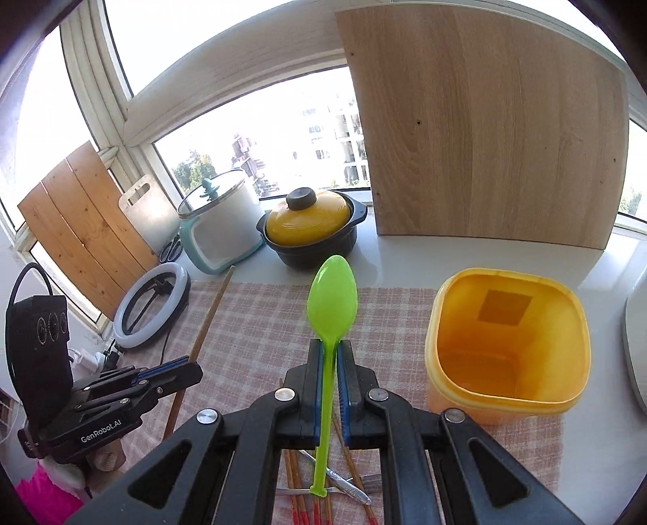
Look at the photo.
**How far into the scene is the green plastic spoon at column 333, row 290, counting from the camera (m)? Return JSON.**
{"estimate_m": 0.116}

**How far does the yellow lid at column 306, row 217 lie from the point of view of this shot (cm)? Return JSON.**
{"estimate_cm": 38.0}

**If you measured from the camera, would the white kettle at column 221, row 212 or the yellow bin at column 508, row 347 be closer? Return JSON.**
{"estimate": "yellow bin"}

